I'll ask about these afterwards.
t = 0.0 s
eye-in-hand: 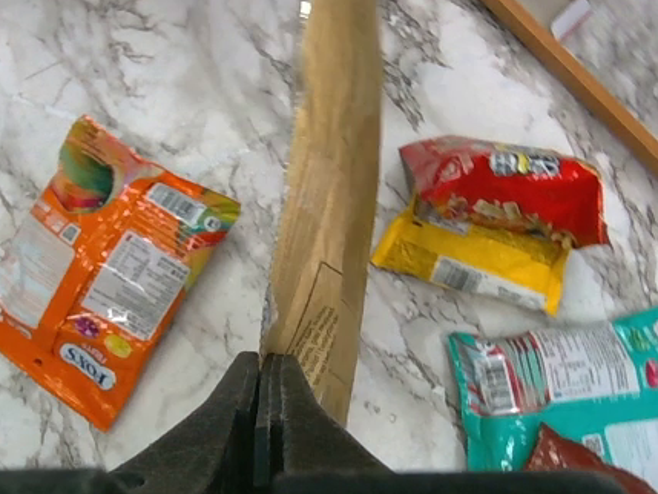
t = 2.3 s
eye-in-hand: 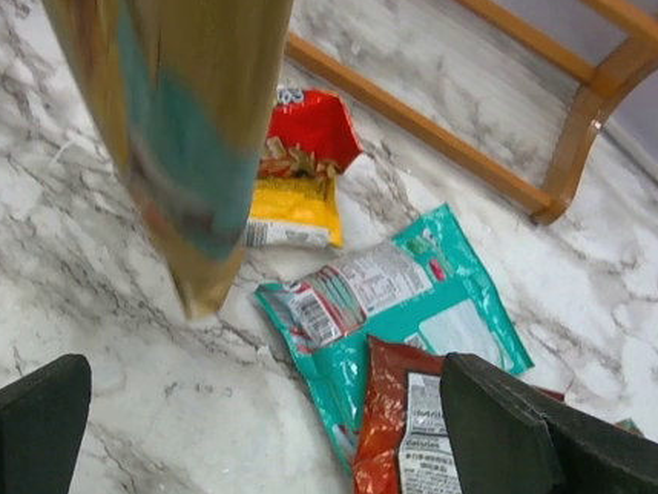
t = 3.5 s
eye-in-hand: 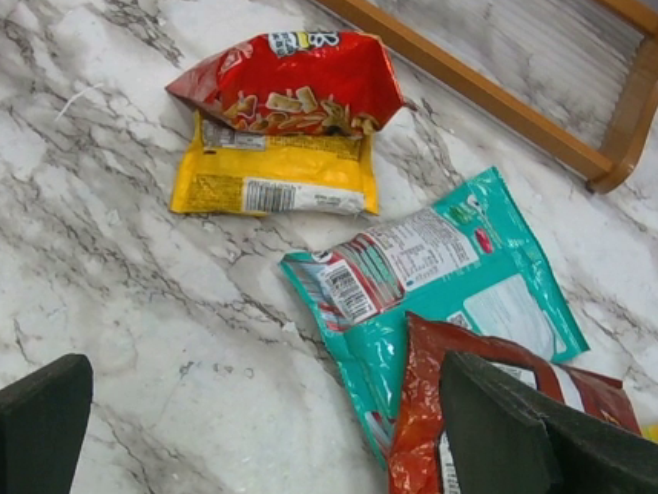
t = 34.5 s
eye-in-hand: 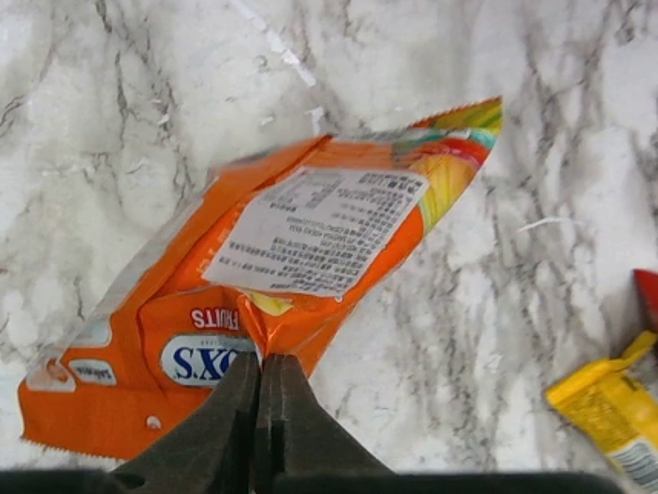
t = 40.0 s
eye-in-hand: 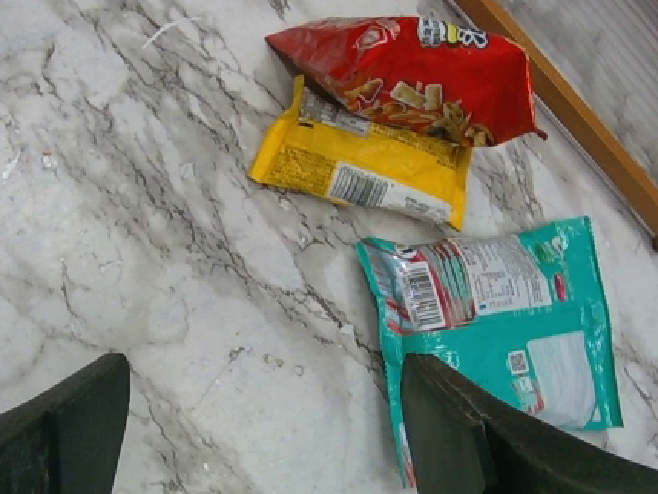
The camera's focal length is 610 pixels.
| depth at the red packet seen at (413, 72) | 29.4 cm |
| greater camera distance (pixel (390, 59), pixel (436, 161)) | pixel (436, 161) |
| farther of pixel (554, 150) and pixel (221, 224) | pixel (554, 150) |
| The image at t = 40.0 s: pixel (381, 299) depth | 32.5 cm |
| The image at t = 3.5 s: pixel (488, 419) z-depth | 11.5 cm |
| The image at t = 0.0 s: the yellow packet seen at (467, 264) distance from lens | 40.3 cm |
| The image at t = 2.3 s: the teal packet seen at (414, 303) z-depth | 40.8 cm |
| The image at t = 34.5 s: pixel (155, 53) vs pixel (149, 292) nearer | pixel (149, 292) |
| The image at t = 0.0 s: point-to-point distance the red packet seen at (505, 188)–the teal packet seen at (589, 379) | 13.6 cm |
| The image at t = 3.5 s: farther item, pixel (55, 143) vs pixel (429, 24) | pixel (429, 24) |
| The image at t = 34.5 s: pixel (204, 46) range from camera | 30.7 cm |
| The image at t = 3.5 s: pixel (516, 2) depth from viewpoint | 52.1 cm |
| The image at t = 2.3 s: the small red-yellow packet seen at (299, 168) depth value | 40.2 cm |
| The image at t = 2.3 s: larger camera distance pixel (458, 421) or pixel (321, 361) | pixel (321, 361) |
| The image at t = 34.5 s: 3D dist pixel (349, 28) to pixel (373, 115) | 4.7 cm |
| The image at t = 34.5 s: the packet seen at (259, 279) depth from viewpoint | 16.9 cm |
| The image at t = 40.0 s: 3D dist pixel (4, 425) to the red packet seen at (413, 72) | 24.8 cm |
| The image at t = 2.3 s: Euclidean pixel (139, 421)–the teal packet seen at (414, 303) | 19.3 cm |
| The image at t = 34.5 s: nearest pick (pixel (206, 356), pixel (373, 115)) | pixel (206, 356) |
